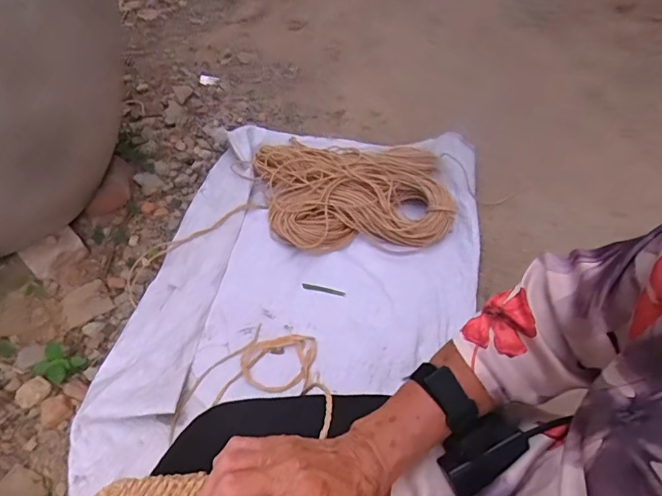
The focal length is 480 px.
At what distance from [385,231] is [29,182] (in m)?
0.76

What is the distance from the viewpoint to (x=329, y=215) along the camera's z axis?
47.45 inches

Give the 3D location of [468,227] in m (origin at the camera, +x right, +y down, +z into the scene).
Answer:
(0.337, -0.050, 1.184)

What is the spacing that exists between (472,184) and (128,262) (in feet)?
2.91

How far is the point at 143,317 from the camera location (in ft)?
3.31

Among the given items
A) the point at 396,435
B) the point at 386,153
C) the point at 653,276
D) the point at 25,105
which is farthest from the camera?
the point at 386,153

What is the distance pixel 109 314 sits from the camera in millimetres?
1048

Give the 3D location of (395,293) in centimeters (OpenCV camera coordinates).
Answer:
(14.4, 10.2, 107.8)

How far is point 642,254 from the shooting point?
12.47 inches

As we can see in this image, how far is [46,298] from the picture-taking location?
1065 mm

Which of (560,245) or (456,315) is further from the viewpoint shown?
(560,245)

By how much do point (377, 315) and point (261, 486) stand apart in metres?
0.74

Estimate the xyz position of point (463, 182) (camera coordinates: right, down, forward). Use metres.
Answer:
(0.351, -0.173, 1.279)

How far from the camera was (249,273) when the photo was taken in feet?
3.72

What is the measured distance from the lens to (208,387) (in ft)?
3.02

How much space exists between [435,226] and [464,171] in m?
0.23

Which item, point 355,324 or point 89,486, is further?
point 355,324

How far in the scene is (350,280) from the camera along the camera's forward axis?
109.9cm

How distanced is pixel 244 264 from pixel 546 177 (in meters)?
0.82

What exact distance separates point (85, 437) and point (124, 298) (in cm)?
31.7

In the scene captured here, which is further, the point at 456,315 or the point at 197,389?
the point at 456,315

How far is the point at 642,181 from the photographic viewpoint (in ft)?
4.24

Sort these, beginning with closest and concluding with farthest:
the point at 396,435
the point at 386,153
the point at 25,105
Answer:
the point at 396,435 < the point at 25,105 < the point at 386,153
